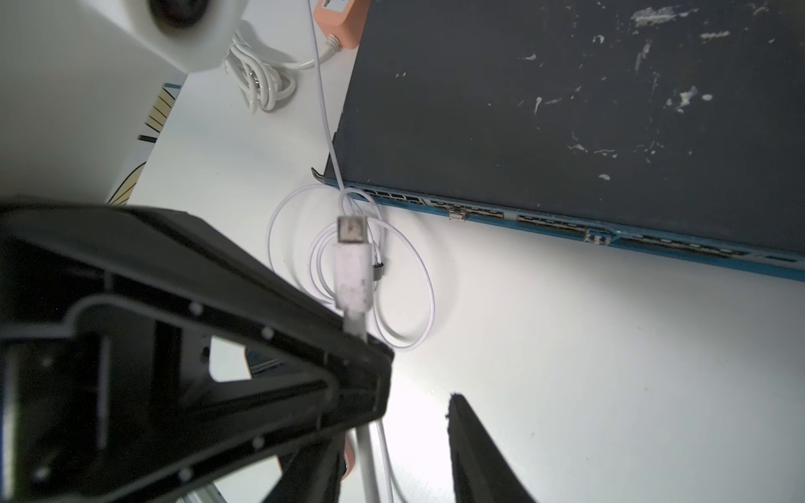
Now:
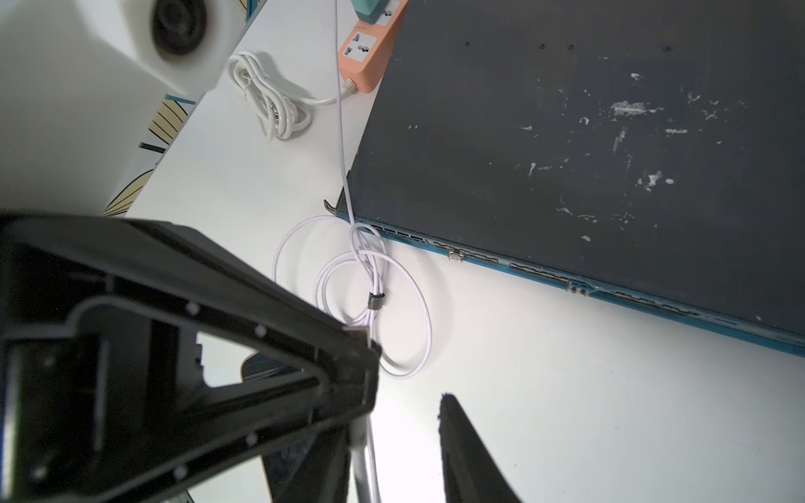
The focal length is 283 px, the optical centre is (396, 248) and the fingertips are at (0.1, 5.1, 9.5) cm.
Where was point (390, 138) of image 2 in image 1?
[376, 90]
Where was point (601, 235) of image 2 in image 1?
[623, 172]
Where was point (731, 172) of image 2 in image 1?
[789, 75]
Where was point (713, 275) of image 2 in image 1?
[766, 204]
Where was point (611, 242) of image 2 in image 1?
[635, 178]
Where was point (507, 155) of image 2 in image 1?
[508, 93]
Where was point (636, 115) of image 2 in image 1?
[663, 23]
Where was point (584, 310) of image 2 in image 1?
[604, 262]
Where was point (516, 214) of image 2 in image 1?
[521, 159]
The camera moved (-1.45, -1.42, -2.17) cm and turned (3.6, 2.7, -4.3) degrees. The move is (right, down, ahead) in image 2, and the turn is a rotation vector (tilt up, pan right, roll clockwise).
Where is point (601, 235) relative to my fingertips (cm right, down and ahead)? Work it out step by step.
Match in image 1: (623, 172)
Lens distortion: small, but non-square pixels can throw off triangulation
Depth ≈ 20.8 cm
Right of the camera = (x − centre x) × depth / focal length = (601 − 396) × 20.8 / 283 = 15.1 cm
Down from the camera = (y − centre y) × depth / focal length = (235 − 248) × 20.8 / 283 = -1.0 cm
Offset = (right, down, depth) − fingertips = (15.1, -1.0, 20.8) − (0.1, 5.1, 9.5) = (15.0, -6.1, 11.3) cm
Would the fingertips close on that exact spot? no
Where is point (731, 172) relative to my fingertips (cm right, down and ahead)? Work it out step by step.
Match in image 1: (789, 75)
Lens distortion: small, but non-square pixels can throw off triangulation
Depth ≈ 19.4 cm
Right of the camera ≈ 23.1 cm
Down from the camera ≈ -4.9 cm
Offset = (right, down, depth) − fingertips = (23.1, -4.9, 19.4) − (0.1, 5.1, 9.5) = (23.0, -10.0, 9.9) cm
Would the fingertips close on that exact spot? no
